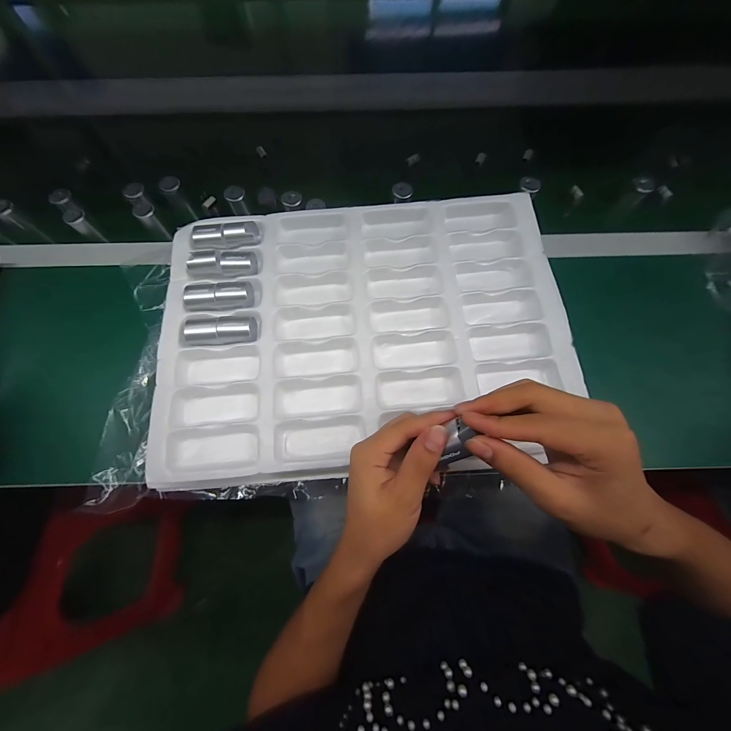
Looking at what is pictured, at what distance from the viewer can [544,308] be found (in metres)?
0.356

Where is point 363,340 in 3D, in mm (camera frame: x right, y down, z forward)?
(-2, -28, 344)

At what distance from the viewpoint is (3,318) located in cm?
40.2

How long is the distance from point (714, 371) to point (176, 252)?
711 mm

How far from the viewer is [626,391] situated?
46.8 centimetres

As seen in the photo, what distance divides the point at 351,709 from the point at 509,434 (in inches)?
12.47

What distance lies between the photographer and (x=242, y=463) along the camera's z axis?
1.010 ft

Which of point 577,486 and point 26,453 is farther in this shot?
point 26,453

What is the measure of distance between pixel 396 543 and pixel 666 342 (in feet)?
1.586

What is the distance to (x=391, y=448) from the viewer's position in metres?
0.243

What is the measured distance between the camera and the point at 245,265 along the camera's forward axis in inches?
14.44

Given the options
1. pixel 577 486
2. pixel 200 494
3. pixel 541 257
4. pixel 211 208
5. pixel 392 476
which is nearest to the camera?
pixel 577 486

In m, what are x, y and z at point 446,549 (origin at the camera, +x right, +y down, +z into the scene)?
(0.116, 0.264, 0.441)

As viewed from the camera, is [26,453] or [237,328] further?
[26,453]

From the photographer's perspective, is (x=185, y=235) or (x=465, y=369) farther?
(x=185, y=235)

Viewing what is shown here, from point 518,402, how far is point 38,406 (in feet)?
1.844

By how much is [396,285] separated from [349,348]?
99 millimetres

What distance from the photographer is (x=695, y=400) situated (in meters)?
0.412

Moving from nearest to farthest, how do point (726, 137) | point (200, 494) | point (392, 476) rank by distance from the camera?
point (392, 476) < point (200, 494) < point (726, 137)

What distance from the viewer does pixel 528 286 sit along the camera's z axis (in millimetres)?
369

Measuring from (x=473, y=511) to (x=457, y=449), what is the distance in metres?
0.294

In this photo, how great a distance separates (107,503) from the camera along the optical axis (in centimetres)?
33.6

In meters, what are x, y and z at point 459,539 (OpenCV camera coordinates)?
(0.136, 0.253, 0.447)
